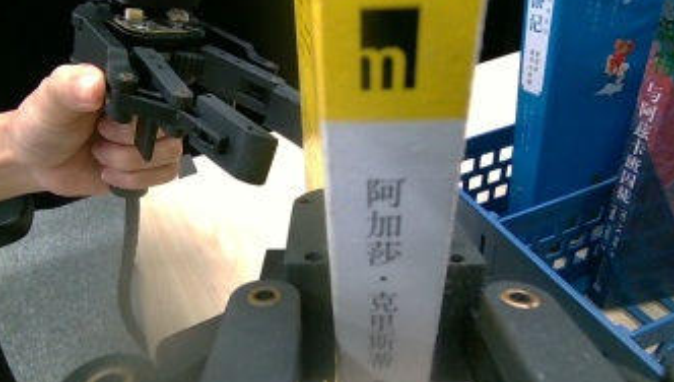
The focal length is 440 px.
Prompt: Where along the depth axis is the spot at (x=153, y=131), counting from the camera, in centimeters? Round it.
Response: 23 cm

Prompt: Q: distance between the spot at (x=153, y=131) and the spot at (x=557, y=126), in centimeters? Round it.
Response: 24 cm

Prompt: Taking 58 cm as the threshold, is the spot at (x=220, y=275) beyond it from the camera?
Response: no

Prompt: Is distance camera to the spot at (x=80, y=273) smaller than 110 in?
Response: yes

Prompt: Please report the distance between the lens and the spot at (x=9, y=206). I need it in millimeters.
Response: 369 mm

